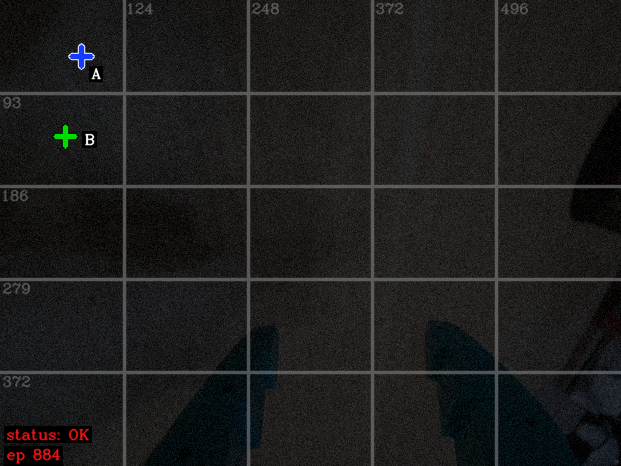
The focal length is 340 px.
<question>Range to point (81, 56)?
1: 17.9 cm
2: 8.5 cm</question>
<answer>2</answer>
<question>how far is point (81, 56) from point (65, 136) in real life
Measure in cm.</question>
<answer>2.1 cm.</answer>
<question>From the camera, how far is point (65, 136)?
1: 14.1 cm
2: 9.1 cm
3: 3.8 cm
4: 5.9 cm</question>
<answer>2</answer>
